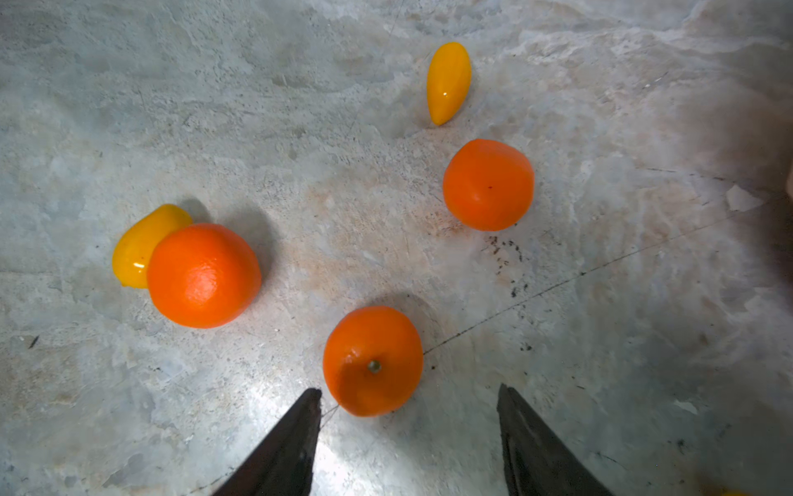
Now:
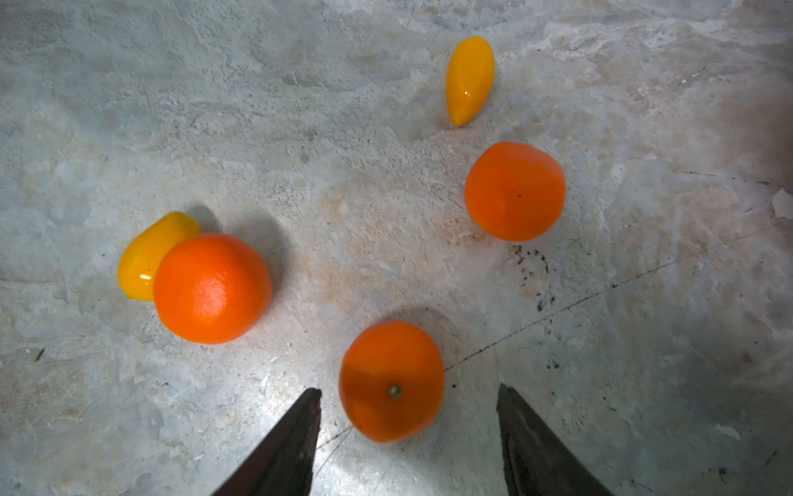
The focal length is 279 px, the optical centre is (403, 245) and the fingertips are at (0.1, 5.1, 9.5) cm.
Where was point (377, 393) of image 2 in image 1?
[358, 370]
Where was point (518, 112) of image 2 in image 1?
[494, 112]
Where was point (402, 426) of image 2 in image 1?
[382, 401]
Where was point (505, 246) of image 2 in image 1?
[482, 237]
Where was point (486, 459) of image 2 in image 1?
[463, 436]
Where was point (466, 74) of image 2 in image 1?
[445, 77]
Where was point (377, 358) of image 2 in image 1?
[359, 339]
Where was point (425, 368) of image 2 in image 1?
[404, 347]
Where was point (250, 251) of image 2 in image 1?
[240, 241]
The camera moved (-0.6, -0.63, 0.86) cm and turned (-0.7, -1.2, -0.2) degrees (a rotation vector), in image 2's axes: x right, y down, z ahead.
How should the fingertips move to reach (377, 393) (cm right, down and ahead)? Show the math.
Match in image 1: (358, 370)
Lens distortion: small
Without the rotation = (358, 370) rotated by (0.7, 1.2, 0.2) degrees = (364, 365)
Shift in y = 365 − 393 = -28 px
Pixels from centre = 365 − 245 = 120 px
Depth = (focal length × move down − pixels from centre × move ahead) / shift = (279 × (-0.63) − 120 × 0.86) / (-28) = (-175.77 − 103.2) / (-28) = -278.97 / (-28) = 10.0 cm
Right of the camera ≈ -0.9 cm
Down from the camera ≈ 4.9 cm
Offset = (right, down, depth) − fingertips = (-0.9, 4.9, 10.0) − (0.1, 5.1, 9.5) = (-1.0, -0.2, 0.5) cm
Would the fingertips close on that exact spot? yes
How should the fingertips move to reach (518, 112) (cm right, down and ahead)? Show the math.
Match in image 1: (494, 112)
Lens distortion: small
Without the rotation = (494, 112) rotated by (0.7, 1.2, 0.2) degrees = (502, 107)
Shift in x = 502 − 518 = -16 px
Pixels from centre = 502 − 403 = 99 px
Depth = (focal length × move right − pixels from centre × move ahead) / shift = (279 × (-0.6) − 99 × 0.86) / (-16) = (-167.4 − 85.14) / (-16) = -252.54 / (-16) = 15.8 cm
Right of the camera ≈ 6.5 cm
Down from the camera ≈ -7.0 cm
Offset = (right, down, depth) − fingertips = (6.5, -7.0, 15.8) − (0.1, 5.1, 9.5) = (6.4, -12.1, 6.3) cm
Would the fingertips close on that exact spot? no
